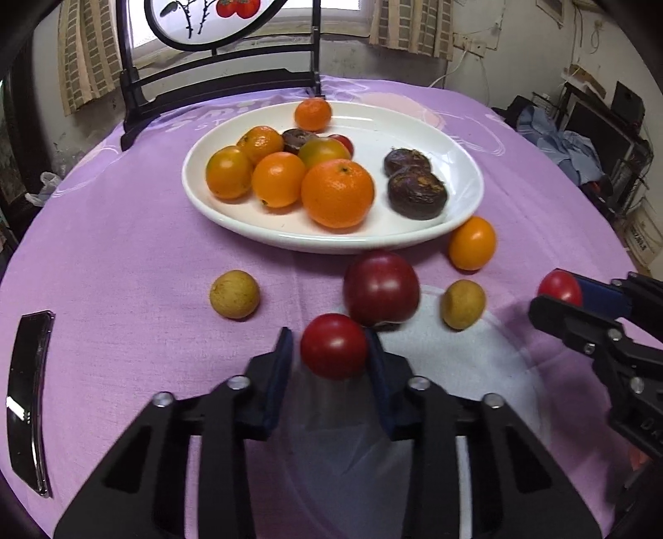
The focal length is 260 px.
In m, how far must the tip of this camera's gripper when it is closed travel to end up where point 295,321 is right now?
0.019

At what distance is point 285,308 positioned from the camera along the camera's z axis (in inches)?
5.34

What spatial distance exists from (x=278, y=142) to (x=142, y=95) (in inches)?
16.36

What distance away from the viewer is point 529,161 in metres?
0.285

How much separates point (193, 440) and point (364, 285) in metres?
0.112

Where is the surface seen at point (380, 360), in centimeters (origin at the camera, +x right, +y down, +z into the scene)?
(2.1, 3.4, 9.3)

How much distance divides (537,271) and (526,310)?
0.050 meters

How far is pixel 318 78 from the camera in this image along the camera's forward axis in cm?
32.2

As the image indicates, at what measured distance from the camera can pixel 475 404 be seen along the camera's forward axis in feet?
0.228

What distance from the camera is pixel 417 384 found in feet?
0.249

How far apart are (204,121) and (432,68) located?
1.050 metres

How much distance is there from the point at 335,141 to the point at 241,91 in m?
0.315

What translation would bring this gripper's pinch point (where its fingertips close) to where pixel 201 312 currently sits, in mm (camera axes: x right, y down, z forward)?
(-71, -12, 1)

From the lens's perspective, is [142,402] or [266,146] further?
[266,146]

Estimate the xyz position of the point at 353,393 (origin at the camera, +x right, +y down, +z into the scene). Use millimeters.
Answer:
(12, 57, 111)

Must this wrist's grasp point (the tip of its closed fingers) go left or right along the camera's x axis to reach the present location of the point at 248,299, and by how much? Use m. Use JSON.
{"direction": "left", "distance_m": 0.039}

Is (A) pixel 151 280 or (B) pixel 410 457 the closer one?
(B) pixel 410 457

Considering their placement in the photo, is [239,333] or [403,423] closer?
[403,423]

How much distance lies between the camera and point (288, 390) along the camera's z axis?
11.1 centimetres

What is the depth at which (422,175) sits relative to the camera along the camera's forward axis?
164 millimetres

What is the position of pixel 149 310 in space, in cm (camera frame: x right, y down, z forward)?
(-11.0, 2.3, 12.8)

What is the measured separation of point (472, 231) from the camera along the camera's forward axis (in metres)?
0.141

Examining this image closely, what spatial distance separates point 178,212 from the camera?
180 millimetres

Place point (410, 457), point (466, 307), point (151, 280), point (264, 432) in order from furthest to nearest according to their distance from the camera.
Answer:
point (151, 280)
point (466, 307)
point (410, 457)
point (264, 432)

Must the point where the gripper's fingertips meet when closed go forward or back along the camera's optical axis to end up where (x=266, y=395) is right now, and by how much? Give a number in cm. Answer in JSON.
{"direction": "back", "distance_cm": 5.5}

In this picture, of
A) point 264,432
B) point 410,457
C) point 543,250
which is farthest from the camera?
point 543,250

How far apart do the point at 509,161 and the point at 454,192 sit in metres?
0.197
